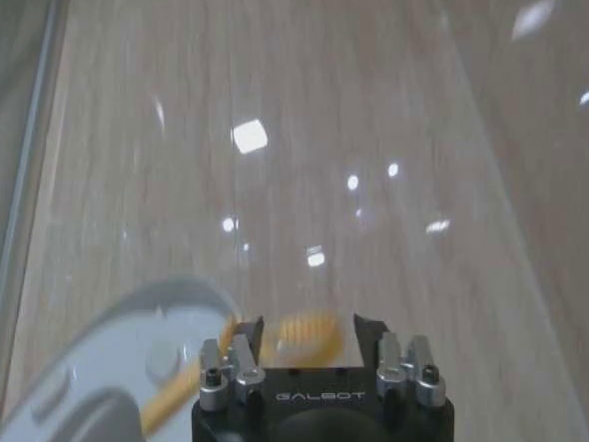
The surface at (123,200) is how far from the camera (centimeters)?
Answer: approximately 78.3 centimeters
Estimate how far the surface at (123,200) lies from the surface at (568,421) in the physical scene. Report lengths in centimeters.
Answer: approximately 88.7 centimeters
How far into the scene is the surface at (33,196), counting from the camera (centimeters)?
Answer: approximately 86.1 centimeters
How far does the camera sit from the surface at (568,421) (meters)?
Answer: approximately 0.398 meters
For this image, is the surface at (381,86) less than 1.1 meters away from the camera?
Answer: yes
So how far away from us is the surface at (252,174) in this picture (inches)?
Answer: approximately 27.2 inches
